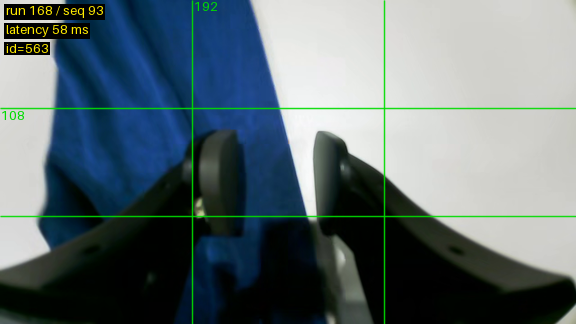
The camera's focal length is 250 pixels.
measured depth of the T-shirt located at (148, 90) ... 14 cm
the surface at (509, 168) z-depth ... 13 cm
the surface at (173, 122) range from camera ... 14 cm
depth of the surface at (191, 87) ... 15 cm
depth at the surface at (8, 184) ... 15 cm
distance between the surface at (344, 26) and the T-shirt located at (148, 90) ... 12 cm
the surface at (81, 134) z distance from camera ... 14 cm
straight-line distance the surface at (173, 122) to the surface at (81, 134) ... 5 cm
